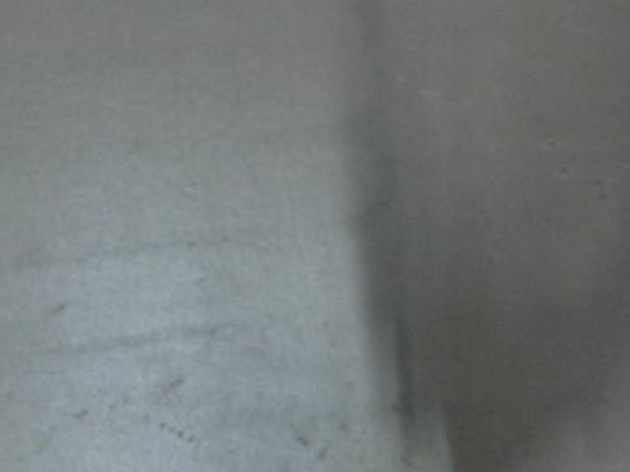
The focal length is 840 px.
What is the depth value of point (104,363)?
7.3 in
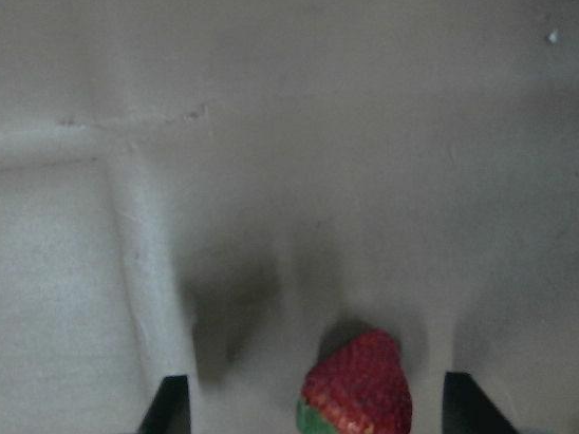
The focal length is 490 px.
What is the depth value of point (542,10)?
5.4 in
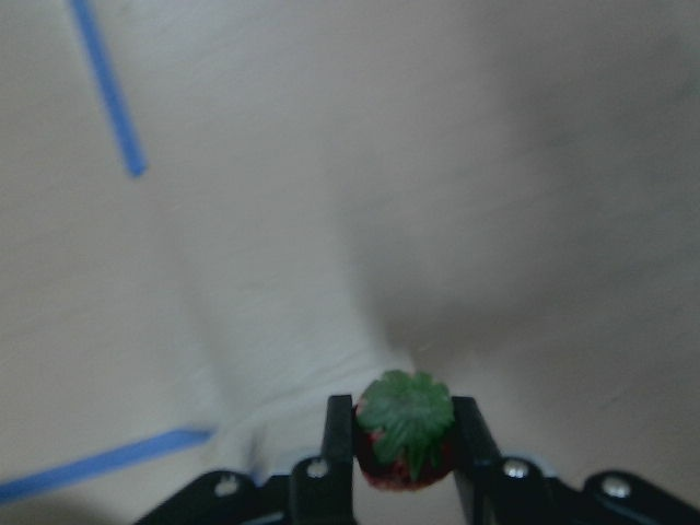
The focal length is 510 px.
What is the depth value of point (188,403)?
8.6 in
